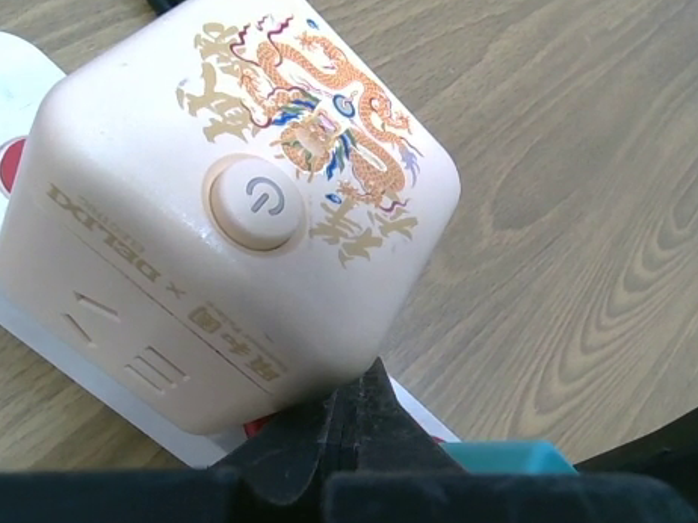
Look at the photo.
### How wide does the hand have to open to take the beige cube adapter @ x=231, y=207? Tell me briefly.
Maybe 68 mm.

